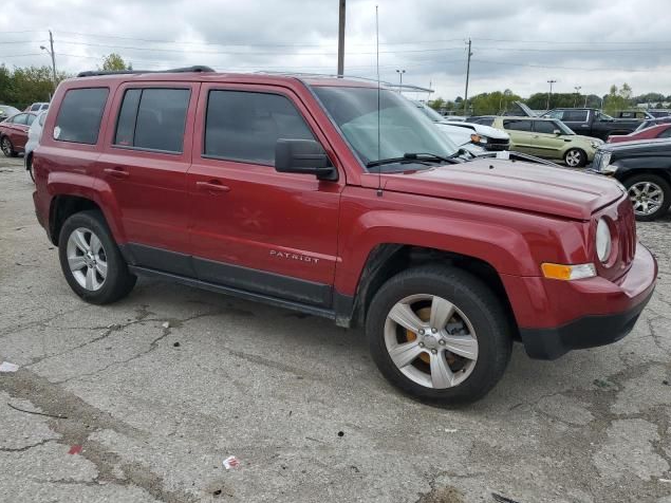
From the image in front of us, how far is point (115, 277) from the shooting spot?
467cm

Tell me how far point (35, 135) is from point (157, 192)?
8.81 metres

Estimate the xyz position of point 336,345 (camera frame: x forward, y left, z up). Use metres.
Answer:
(4.18, -0.01, -0.69)

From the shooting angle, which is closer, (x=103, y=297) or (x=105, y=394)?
(x=105, y=394)

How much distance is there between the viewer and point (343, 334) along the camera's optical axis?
438 cm

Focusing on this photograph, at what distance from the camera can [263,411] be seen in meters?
3.24

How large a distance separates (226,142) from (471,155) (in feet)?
5.92

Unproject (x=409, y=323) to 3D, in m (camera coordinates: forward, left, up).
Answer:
(3.27, -0.42, -0.42)

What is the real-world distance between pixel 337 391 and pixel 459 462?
93 cm

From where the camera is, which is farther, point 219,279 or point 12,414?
point 219,279

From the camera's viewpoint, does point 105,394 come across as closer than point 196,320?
Yes

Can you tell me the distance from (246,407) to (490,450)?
4.47ft

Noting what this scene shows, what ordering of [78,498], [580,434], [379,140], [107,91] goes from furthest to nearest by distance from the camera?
[107,91], [379,140], [580,434], [78,498]

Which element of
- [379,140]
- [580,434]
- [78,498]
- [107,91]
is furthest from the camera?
[107,91]

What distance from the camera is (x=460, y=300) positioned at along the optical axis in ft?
10.0

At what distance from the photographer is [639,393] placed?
11.5 ft

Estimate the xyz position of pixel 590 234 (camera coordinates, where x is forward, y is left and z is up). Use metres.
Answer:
(2.86, -1.28, 0.09)

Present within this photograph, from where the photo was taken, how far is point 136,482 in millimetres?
2620

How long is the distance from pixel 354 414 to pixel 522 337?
40.4 inches

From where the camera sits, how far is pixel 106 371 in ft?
12.1

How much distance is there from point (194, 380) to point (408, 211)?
5.62ft

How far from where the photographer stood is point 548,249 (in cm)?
281

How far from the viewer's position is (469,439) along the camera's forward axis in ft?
9.90
